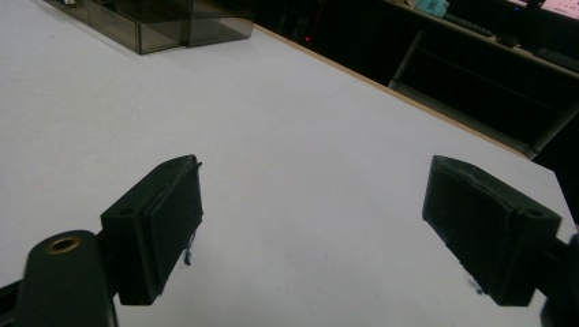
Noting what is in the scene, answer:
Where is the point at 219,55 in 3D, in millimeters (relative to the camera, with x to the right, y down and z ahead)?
(-87, -135, 369)

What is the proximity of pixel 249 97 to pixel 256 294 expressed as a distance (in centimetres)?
20.8

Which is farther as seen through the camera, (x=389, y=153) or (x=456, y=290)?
(x=389, y=153)

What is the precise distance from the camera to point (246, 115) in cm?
27.4

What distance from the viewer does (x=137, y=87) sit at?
0.256 meters

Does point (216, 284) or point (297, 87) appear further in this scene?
point (297, 87)

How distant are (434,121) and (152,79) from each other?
359 mm

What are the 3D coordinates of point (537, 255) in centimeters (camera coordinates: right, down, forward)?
(5.7, 2.1, 6.7)

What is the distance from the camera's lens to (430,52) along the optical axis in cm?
151.7

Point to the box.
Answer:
(156, 22)

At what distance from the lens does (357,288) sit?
0.162 metres

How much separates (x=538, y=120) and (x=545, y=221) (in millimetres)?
1829

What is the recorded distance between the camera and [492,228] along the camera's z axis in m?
0.073

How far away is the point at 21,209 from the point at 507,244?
0.193 m

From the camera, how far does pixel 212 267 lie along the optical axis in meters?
0.147

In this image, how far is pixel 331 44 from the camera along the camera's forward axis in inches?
73.65

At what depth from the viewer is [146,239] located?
2.60 inches

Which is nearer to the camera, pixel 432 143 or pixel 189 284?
pixel 189 284
